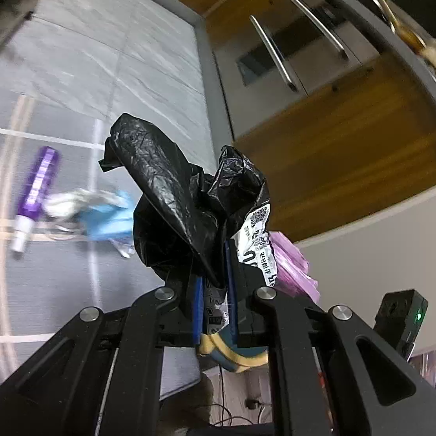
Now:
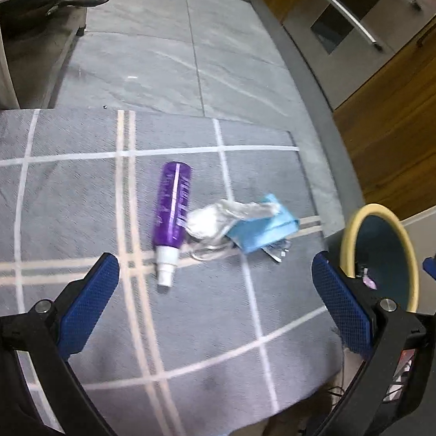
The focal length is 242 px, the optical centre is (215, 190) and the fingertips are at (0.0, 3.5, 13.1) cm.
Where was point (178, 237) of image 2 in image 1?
[35, 212]
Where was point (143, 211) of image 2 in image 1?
[17, 185]
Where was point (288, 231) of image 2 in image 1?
[130, 226]
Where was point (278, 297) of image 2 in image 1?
[121, 290]
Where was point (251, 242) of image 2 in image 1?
[96, 229]
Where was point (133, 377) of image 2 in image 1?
out of view
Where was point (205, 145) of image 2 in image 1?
[83, 140]
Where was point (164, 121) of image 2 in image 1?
[57, 113]
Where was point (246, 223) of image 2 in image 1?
[95, 212]
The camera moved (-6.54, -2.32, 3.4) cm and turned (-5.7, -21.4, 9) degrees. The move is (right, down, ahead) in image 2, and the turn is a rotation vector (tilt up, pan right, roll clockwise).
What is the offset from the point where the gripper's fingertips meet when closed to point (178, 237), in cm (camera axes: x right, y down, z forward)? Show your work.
In image 1: (35, 212)
Lens distortion: too large to triangulate
Depth: about 23.0 cm
Right of the camera: about -3.6 cm
Down from the camera: about 4.6 cm
From the fingertips = (right, down, depth) - fingertips = (-3.6, 4.6, 23.0) - (0.0, 3.5, 13.1) = (-3.6, 1.1, 9.9) cm
Between the fingers? no
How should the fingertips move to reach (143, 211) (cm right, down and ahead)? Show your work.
In image 1: (17, 185)
Lens distortion: too large to triangulate
Depth: about 24.9 cm
Right of the camera: about -7.6 cm
Down from the camera: about 2.2 cm
From the fingertips = (right, down, depth) - fingertips = (-7.6, 2.2, 24.9) - (0.0, 3.5, 13.1) = (-7.6, -1.3, 11.8) cm
Between the fingers? no
